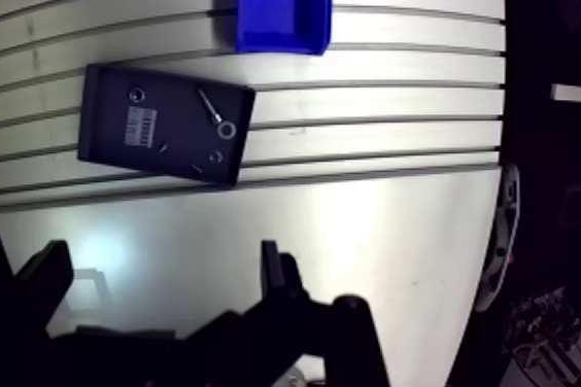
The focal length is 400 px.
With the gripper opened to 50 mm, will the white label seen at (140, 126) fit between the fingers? yep
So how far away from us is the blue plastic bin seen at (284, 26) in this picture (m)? about 0.450 m
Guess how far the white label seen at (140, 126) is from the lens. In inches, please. about 19.3 in
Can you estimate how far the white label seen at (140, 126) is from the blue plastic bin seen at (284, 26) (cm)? about 22.2 cm
